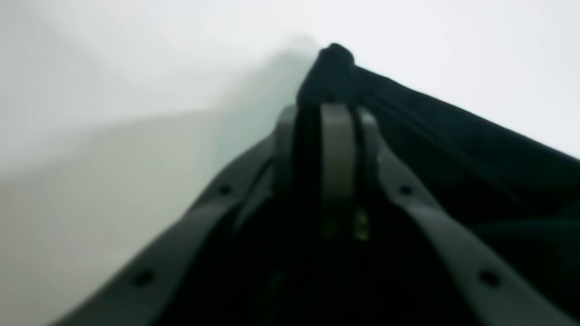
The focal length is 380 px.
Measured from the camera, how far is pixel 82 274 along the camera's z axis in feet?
0.52

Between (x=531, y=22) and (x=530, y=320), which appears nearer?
(x=530, y=320)

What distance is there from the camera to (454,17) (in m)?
0.14

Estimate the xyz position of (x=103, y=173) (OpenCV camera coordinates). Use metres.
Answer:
(-0.072, 0.004, 0.155)

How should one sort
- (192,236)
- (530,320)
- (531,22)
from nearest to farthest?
(530,320)
(192,236)
(531,22)

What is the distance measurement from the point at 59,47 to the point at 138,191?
63mm

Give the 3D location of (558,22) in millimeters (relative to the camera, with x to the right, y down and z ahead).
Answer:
(107, -56, 140)

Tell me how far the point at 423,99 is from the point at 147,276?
116 mm

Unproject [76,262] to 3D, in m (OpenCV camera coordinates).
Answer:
(-0.083, 0.039, 0.158)

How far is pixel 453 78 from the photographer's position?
0.14 metres

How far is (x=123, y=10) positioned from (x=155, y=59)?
2.2 centimetres

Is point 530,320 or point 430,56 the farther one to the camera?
point 430,56

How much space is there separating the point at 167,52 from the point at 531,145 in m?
0.15

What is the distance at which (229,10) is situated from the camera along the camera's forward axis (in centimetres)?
14.8

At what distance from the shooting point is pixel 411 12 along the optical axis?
0.472ft

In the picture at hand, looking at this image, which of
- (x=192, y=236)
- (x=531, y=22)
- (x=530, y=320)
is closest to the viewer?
(x=530, y=320)

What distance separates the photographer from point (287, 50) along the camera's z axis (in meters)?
0.15

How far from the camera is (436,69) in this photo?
144 mm

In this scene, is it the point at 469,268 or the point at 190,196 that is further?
the point at 190,196

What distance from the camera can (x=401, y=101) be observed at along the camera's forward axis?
0.14m

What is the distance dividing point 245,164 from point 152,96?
71 mm

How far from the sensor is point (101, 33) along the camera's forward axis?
15.1cm

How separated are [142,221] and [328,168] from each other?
0.09 meters
